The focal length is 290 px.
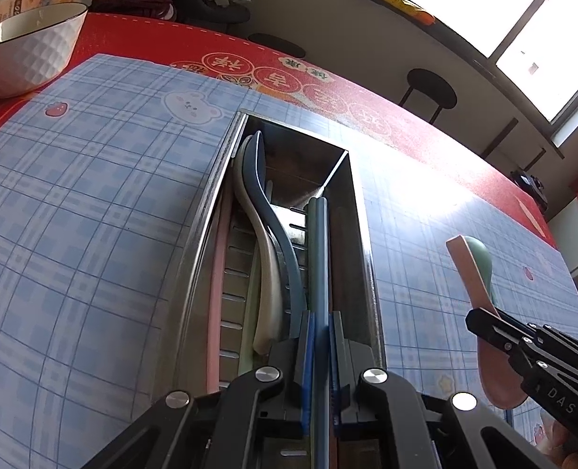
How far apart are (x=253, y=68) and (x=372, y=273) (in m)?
0.336

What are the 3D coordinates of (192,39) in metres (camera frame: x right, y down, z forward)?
(-0.156, -0.299, 0.359)

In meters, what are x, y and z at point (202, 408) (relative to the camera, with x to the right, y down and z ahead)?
(-0.027, 0.051, 0.073)

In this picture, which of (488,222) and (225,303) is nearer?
(225,303)

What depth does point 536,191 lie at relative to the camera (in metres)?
0.986

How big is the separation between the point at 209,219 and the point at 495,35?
62.72 inches

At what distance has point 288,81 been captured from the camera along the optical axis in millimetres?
367

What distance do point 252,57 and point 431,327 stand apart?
41.9 cm

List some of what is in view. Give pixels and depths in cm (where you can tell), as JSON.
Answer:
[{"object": "pink chopstick", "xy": [215, 284], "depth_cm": 15.1}, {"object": "steel utensil box", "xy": [208, 212], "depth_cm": 13.3}, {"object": "pink spoon", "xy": [468, 270], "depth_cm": 18.0}, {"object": "white bowl", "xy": [28, 47]}, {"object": "white spoon", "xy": [260, 237], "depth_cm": 16.2}, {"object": "black stool", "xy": [430, 89], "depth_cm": 100.0}]

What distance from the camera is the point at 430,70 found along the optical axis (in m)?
0.999

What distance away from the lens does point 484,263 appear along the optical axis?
25.0 cm

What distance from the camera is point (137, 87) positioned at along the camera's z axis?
0.240m

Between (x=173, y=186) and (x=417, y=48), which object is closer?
(x=173, y=186)

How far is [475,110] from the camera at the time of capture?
1102 millimetres

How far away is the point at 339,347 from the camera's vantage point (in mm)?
94

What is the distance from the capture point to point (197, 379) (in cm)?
11.8

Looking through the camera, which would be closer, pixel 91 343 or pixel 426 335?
pixel 91 343

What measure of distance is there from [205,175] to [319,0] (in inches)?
42.30
